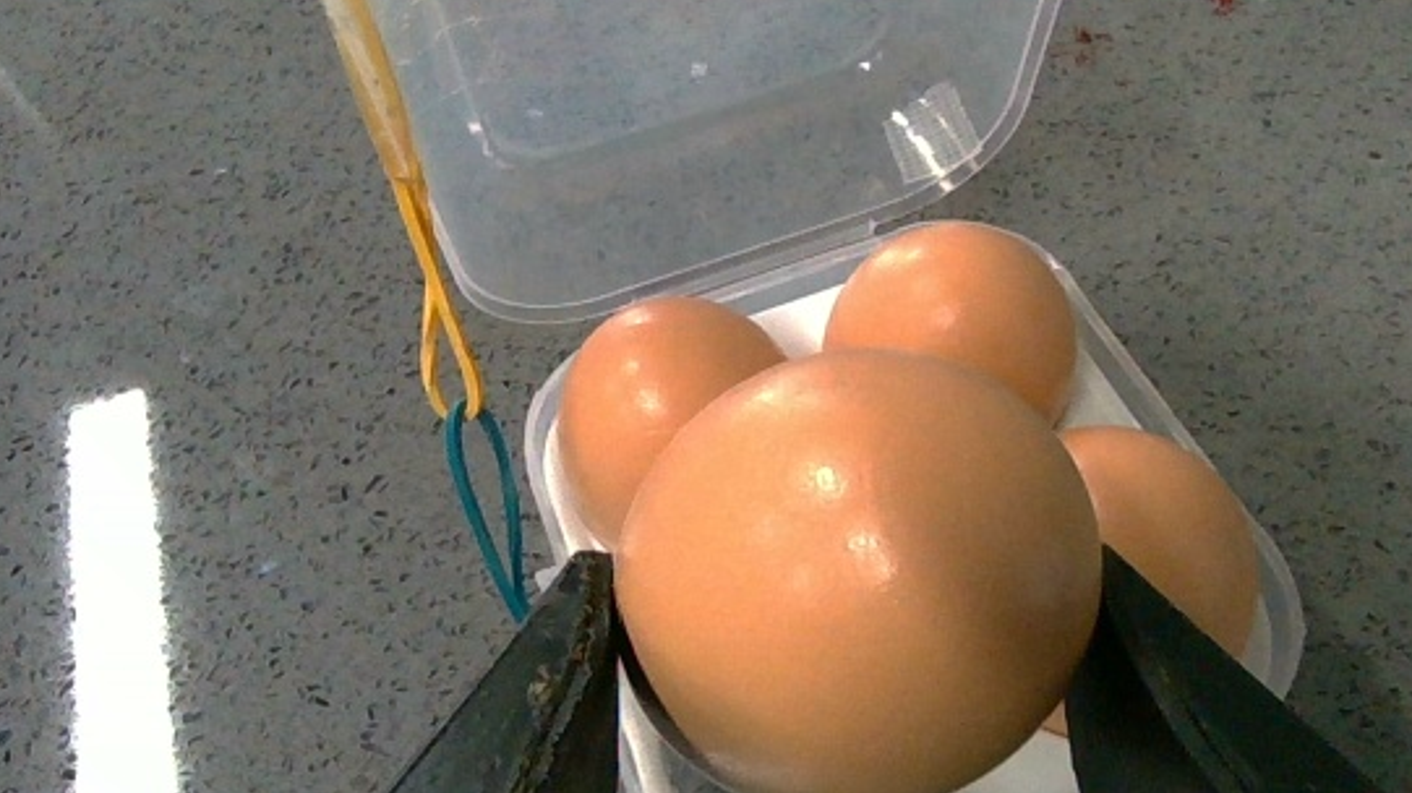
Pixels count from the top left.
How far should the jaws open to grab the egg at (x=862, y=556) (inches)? 1.6 in
